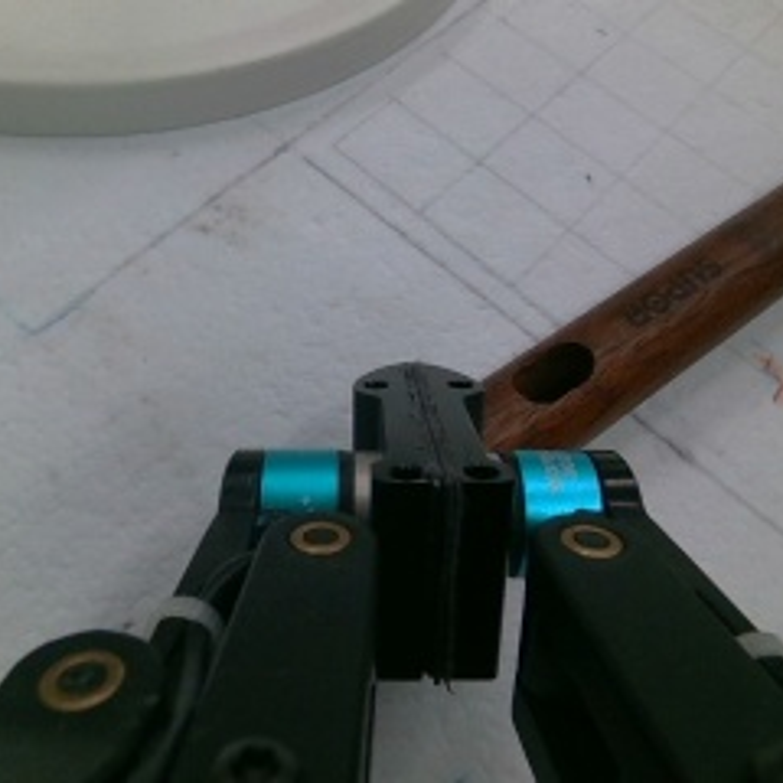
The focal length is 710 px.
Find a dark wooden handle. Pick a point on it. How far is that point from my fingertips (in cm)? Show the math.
Where the fingertips would meet: pixel (408, 429), depth ≈ 11.2 cm
Dark wooden handle: pixel (598, 367), depth ≈ 11.7 cm
Ahead = object depth − fingertip depth = 11.7 − 11.2 = 0.5 cm
Right of the fingertips ≈ 3.2 cm
Down from the fingertips ≈ -1.0 cm
Total distance = √(ahead² + right² + down²) = √(0.5² + 3.2² + (-1.0)²) = 3.4 cm
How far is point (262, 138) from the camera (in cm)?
14.5
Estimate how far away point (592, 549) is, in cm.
6.9
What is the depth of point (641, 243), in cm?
14.2
